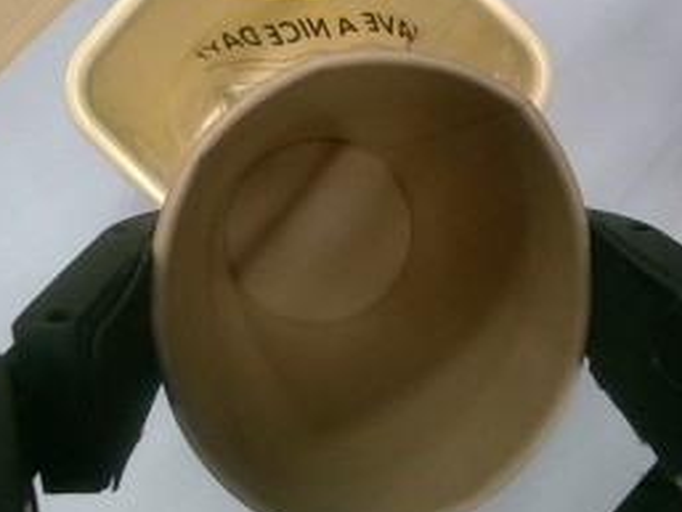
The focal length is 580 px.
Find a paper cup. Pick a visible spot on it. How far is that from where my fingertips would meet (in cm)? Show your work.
Where the fingertips would meet: pixel (367, 248), depth ≈ 11.4 cm
Paper cup: pixel (367, 290), depth ≈ 15.6 cm
Forward = object depth - fingertip depth = 15.6 - 11.4 = 4.2 cm
Right of the fingertips ≈ 0.4 cm
Down from the fingertips ≈ 1.4 cm
Straight-line distance = √(forward² + right² + down²) = √(4.2² + 0.4² + 1.4²) = 4.4 cm
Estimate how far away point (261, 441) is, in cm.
8.8
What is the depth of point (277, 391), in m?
0.104
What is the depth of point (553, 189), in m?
0.085
